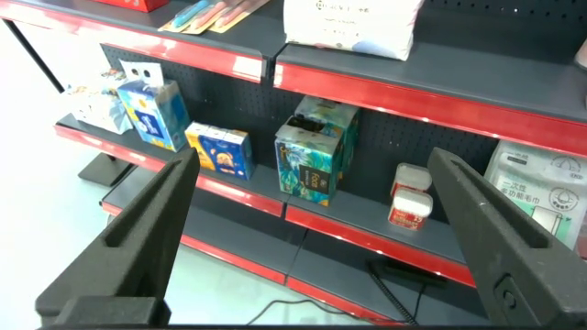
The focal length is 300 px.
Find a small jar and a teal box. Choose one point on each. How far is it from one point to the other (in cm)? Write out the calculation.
Small jar: pixel (410, 211), depth ≈ 65.8 cm
Teal box: pixel (308, 150), depth ≈ 61.8 cm
Difference in the image plane ≈ 25.7 cm
Depth difference = 65.8 - 61.8 = 4.0 cm
Total distance = √(difference in the image plane² + depth difference²) = √(25.7² + 4.0²) = 26.0 cm
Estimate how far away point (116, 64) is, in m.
1.029
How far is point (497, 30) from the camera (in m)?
0.512
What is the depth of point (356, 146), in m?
0.834
